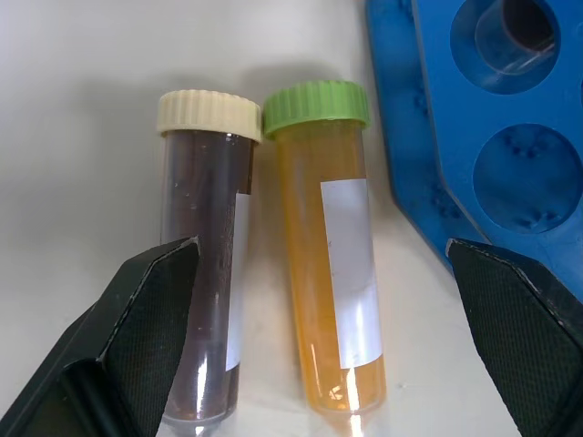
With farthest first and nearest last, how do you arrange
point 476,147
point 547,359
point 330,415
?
point 330,415 > point 476,147 > point 547,359

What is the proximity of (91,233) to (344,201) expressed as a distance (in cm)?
9.1

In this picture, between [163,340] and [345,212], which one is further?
[345,212]

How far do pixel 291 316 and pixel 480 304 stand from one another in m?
0.070

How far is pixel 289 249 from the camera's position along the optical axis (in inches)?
4.77

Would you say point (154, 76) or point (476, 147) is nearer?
point (476, 147)

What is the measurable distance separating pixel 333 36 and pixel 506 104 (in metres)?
0.068

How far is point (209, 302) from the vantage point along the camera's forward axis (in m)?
0.110

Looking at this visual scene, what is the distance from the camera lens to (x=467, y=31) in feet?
0.342

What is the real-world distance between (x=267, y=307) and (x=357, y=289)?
0.126 ft

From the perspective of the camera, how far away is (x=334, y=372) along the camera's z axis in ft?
0.379

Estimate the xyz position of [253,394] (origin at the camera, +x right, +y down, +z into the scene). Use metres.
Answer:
(-0.015, 0.066, 0.136)

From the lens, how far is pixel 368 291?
0.115 meters

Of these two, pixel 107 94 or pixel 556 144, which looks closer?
pixel 556 144

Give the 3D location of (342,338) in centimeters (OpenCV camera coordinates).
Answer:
(1.6, 3.7, 11.3)

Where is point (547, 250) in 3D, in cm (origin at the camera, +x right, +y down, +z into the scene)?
(7.1, 0.9, 10.0)

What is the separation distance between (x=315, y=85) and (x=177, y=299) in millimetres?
71

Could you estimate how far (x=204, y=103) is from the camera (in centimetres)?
10.7

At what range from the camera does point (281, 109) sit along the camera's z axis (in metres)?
0.110

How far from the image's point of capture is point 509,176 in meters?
0.102

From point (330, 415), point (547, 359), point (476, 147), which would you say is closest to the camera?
point (547, 359)

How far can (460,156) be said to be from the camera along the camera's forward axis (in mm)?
98

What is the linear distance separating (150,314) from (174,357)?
1.6 cm
